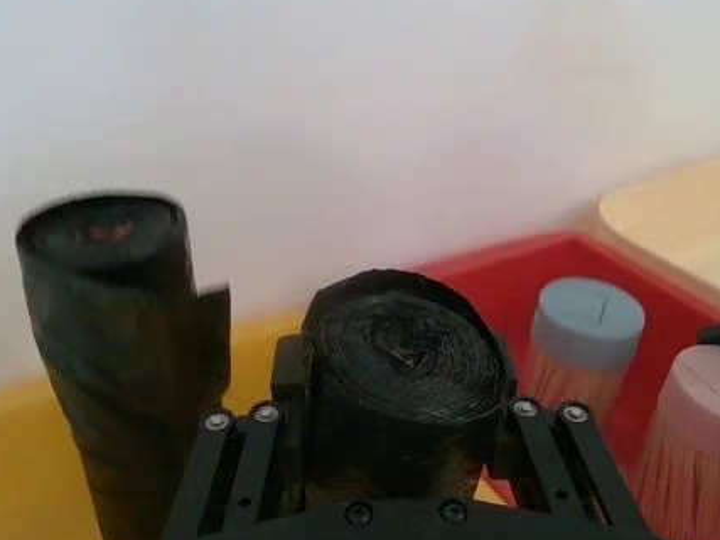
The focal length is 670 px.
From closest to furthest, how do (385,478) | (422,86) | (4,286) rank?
(385,478)
(4,286)
(422,86)

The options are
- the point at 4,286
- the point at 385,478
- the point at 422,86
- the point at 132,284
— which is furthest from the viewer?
the point at 422,86

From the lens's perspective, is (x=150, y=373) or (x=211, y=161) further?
(x=211, y=161)

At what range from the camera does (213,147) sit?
278 mm

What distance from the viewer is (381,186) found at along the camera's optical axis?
0.336 metres

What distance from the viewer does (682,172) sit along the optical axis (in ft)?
1.622

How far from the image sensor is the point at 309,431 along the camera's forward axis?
150 millimetres

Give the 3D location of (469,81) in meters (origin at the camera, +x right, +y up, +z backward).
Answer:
(0.056, 0.096, -0.342)

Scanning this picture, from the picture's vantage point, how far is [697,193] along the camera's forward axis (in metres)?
0.510

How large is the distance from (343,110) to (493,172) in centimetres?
11.7

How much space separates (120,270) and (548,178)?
302mm

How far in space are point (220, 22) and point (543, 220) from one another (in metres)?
0.254

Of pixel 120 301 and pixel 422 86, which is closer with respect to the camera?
pixel 120 301

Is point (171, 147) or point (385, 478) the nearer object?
point (385, 478)

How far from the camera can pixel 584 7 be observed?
0.369 m

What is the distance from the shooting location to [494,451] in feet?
0.493

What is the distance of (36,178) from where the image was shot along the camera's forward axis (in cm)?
24.6

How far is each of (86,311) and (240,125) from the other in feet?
0.412

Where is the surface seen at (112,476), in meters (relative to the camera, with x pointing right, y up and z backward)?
(-0.080, -0.066, -0.212)

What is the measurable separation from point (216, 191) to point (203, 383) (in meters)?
0.112

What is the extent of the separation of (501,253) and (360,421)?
0.910 ft

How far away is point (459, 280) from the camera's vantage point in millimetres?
380

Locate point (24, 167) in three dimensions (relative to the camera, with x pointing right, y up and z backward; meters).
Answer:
(-0.122, 0.037, -0.243)
